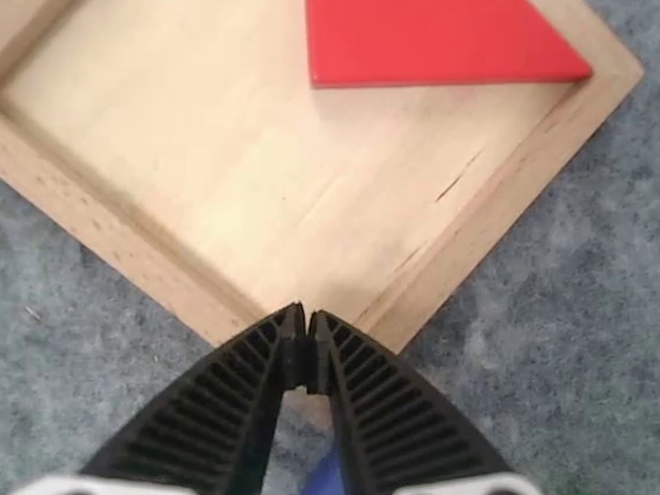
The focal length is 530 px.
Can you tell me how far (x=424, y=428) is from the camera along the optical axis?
0.087m

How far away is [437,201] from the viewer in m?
0.137

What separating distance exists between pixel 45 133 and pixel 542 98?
0.122 meters

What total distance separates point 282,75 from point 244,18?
1.6 centimetres

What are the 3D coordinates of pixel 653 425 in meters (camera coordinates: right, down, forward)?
(0.095, 0.052, 0.153)

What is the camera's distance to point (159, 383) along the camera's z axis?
138 mm

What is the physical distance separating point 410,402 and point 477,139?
0.073 meters

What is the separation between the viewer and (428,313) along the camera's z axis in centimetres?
13.4

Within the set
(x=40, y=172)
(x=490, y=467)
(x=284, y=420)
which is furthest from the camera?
(x=284, y=420)

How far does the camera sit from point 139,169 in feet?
0.425

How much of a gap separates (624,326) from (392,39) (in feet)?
0.333

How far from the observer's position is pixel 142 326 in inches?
5.33

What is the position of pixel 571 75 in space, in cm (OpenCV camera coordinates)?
(5.9, -4.2, 12.7)

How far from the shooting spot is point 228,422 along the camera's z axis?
0.293 feet

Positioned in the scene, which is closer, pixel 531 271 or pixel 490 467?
pixel 490 467

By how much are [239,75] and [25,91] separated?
4.9cm

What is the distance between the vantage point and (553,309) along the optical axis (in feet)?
0.475

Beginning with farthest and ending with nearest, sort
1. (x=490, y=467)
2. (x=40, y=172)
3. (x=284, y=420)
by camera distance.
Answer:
(x=284, y=420) → (x=40, y=172) → (x=490, y=467)

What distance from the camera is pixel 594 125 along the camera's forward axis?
0.130m

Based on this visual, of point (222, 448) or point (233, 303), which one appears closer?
point (222, 448)

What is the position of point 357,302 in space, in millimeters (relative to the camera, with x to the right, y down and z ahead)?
(7, 15, 139)

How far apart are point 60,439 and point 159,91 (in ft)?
0.296

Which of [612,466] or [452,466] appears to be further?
[612,466]
